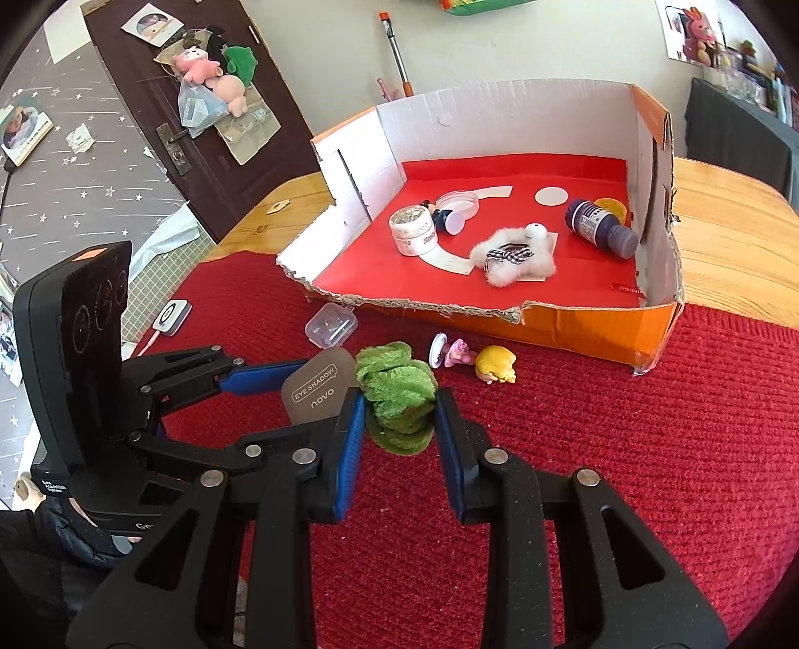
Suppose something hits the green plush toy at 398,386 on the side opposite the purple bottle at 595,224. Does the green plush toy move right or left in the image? Right.
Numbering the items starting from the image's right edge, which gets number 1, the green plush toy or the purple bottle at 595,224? The purple bottle.
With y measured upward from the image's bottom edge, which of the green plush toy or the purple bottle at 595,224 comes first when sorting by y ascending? The green plush toy.
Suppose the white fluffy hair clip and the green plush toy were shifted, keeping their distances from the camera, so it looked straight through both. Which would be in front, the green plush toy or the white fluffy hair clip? The green plush toy.
